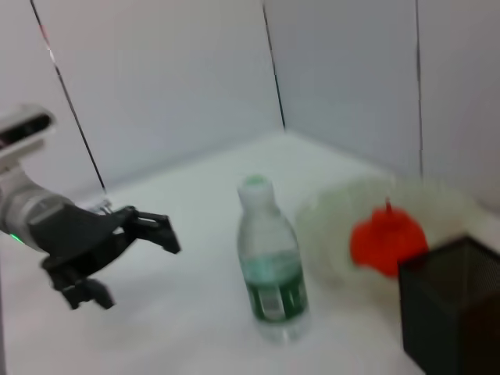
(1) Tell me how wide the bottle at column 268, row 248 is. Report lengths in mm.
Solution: Around 58 mm across.
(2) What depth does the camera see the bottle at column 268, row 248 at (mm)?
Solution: Approximately 445 mm.
